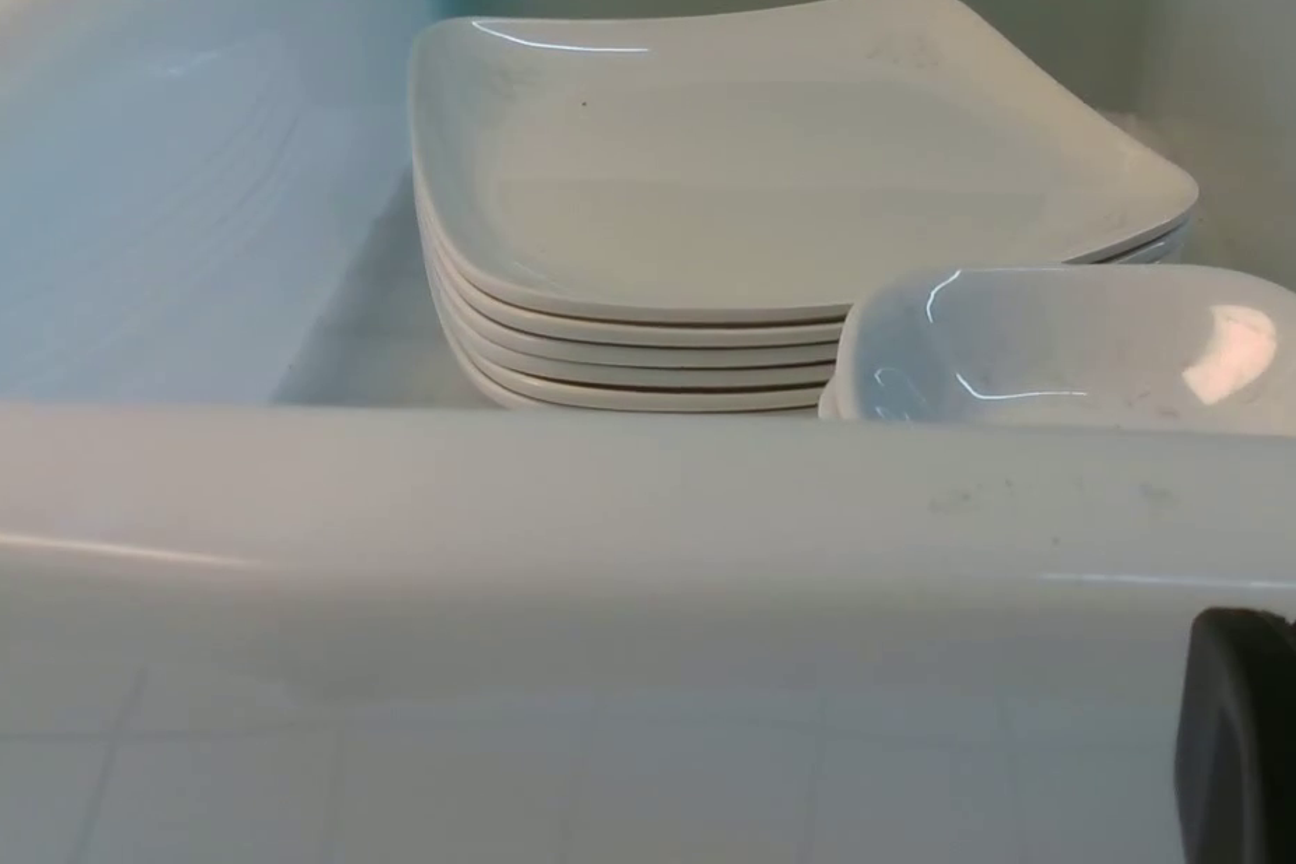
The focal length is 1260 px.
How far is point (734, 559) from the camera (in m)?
0.137
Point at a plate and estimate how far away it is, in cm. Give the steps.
Location: (687, 169)
Edge pixels: (415, 184), (1131, 137)
Size in the image = √((1131 − 415)² + (184 − 137)²) = 718 px
Actual size ≈ 23.9 cm
Distance from the camera = focal length × actual size / size in the image = 1260 × 23.9 / 718 = 41.9 cm
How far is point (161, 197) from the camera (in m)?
0.335
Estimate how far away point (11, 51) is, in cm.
27.4
